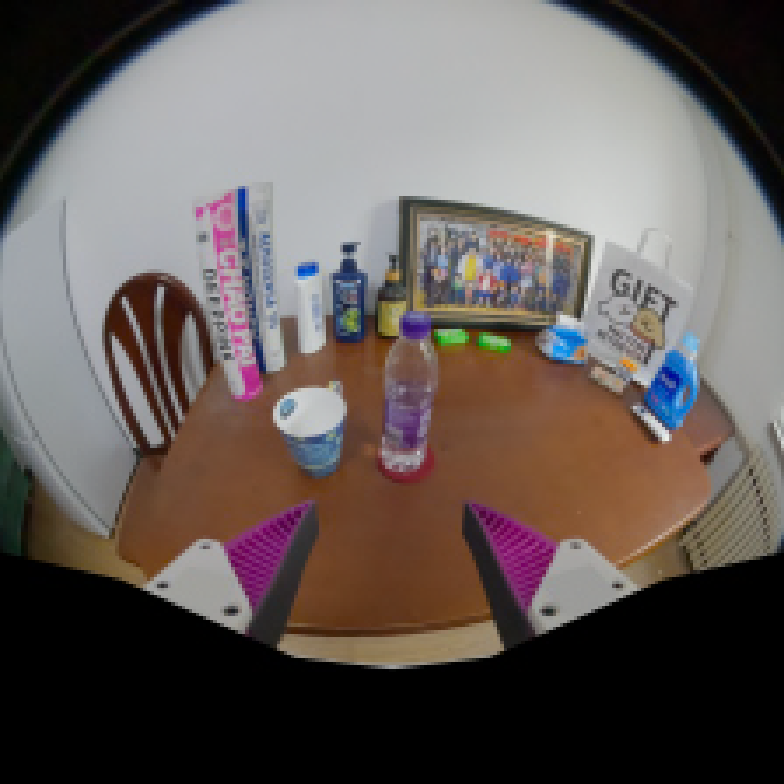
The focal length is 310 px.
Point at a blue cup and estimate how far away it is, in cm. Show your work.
Pixel: (313, 421)
Opposite edges: (309, 390), (309, 474)
Span in pixels = 474 - 390 = 84 px
Real span: about 11.5 cm
Depth = focal length * real span / span in pixels = 310 * 11.5 / 84 = 42.4 cm
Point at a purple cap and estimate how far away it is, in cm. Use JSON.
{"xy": [411, 323], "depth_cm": 29.9}
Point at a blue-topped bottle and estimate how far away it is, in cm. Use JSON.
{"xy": [348, 285], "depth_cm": 63.1}
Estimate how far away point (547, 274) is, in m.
0.777
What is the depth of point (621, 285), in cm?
62.0
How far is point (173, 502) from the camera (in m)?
0.345
